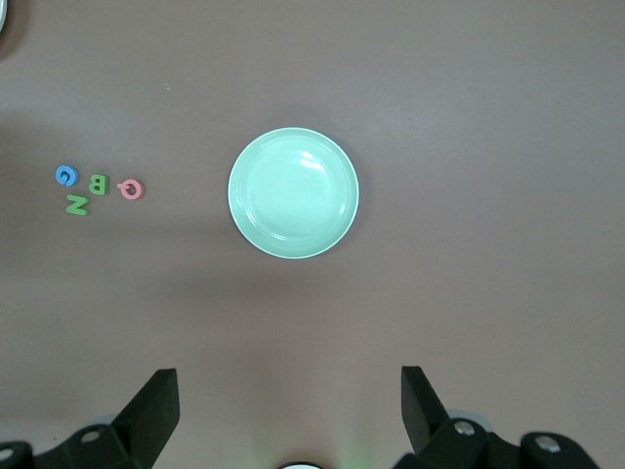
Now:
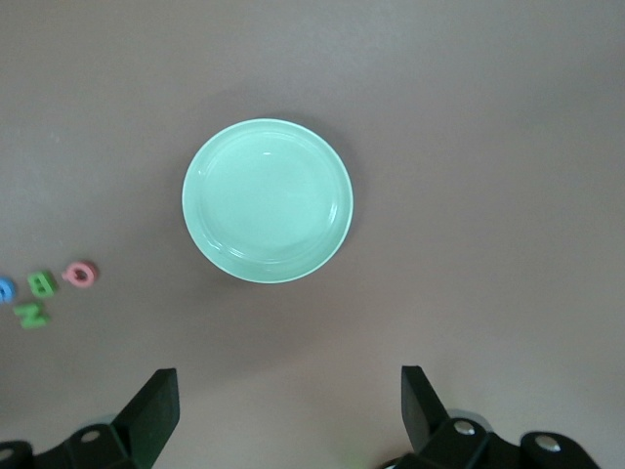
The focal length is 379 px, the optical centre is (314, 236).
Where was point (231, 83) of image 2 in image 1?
[304, 101]
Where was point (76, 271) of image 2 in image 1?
[129, 185]
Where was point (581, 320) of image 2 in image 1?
[496, 392]
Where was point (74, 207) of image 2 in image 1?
[154, 139]
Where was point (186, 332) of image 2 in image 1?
[185, 268]
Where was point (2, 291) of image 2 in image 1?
[68, 178]
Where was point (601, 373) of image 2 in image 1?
hidden
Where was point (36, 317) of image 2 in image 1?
[81, 206]
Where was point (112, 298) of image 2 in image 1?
[144, 217]
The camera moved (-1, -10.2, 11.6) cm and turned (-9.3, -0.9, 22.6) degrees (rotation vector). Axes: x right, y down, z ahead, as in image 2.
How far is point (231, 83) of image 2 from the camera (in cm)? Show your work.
Same point in image 1: (304, 101)
Lens distortion: small
With the camera's turn undone = (304, 101) rotated by (9.3, 0.9, -22.6) degrees = (242, 43)
Parallax in y = 43 - 83 = -40 px
Pixels from centre = 43 - 236 = -193 px
Depth = (focal length * move down - pixels from centre * move ahead) / parallax = (379 * (-10.2) - (-193) * 11.6) / (-40) = (-3865.8 - (-2238.8)) / (-40) = -1627 / (-40) = 40.7 cm
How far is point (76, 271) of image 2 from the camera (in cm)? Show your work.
Same point in image 1: (129, 185)
Lens distortion: small
With the camera's turn undone = (129, 185) rotated by (9.3, 0.9, -22.6) degrees = (115, 199)
Parallax in y = 199 - 271 = -72 px
Pixels from centre = 199 - 236 = -37 px
Depth = (focal length * move down - pixels from centre * move ahead) / parallax = (379 * (-10.2) - (-37) * 11.6) / (-72) = (-3865.8 - (-429.2)) / (-72) = -3436.6 / (-72) = 47.7 cm
